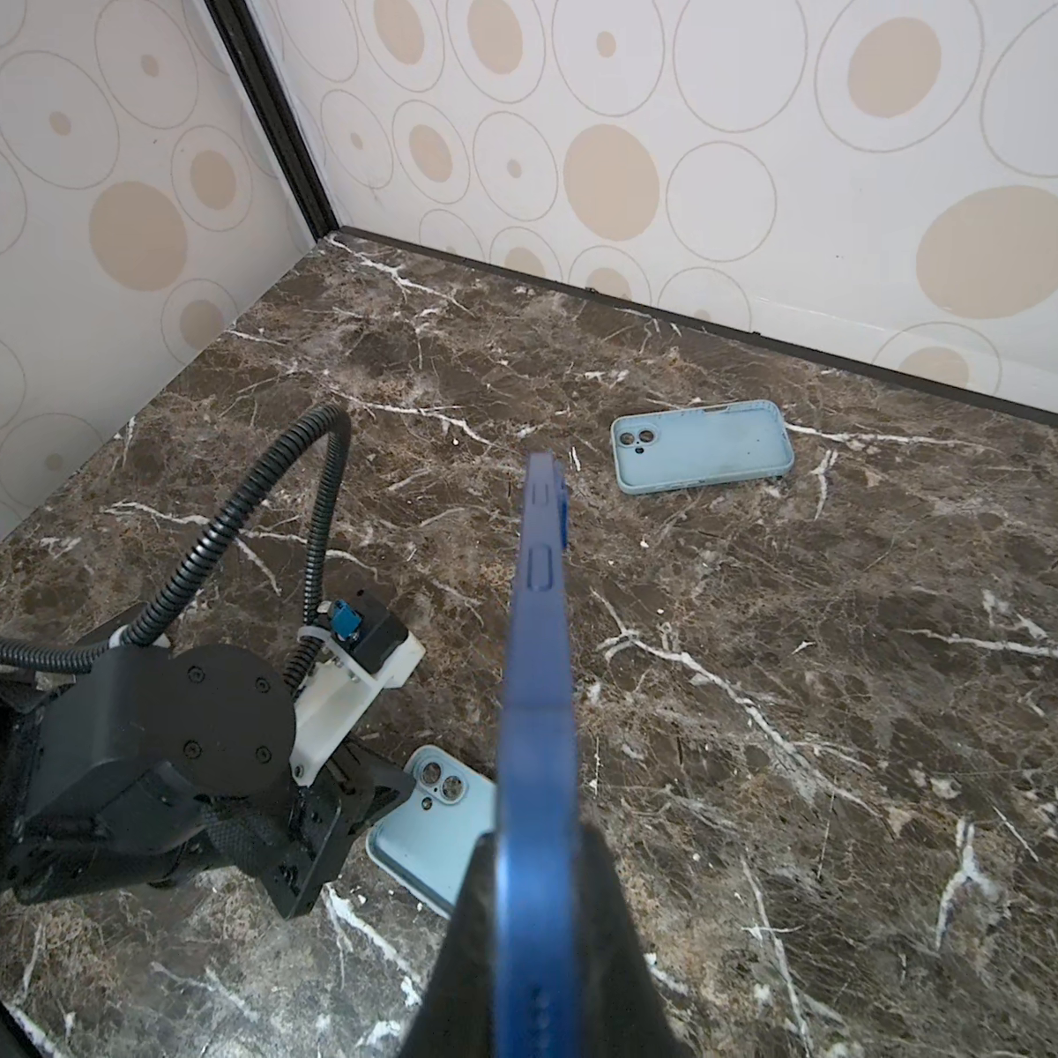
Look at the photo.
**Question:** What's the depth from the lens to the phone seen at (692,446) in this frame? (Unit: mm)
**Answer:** Roughly 521 mm.

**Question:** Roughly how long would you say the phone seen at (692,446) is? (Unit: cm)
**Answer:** Looks like 15.0 cm.

